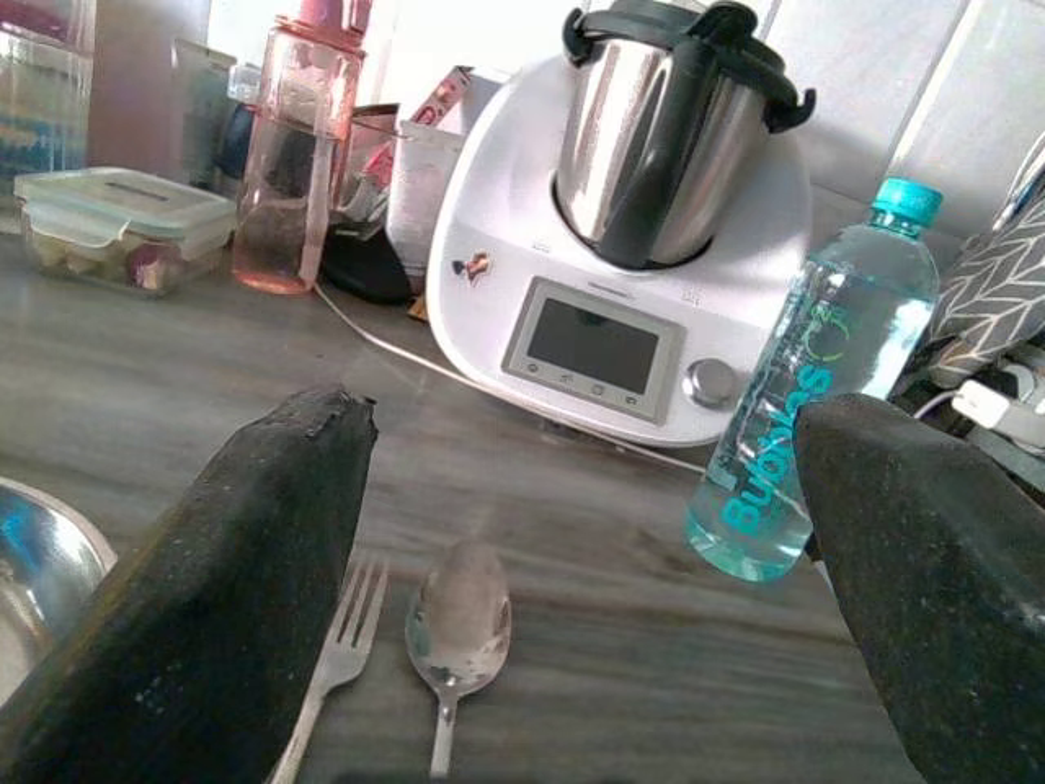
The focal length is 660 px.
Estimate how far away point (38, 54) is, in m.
0.487
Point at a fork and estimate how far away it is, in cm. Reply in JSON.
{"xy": [346, 645], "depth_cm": 23.5}
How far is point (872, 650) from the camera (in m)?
0.080
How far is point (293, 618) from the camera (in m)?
0.071
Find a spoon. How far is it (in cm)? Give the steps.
Location: (459, 619)
Opposite edges: (410, 659), (505, 659)
Size in the image = 505 − 410 = 95 px
True size ≈ 3.6 cm
Depth = focal length × true size ÷ size in the image = 660 × 3.6 ÷ 95 = 25.0 cm
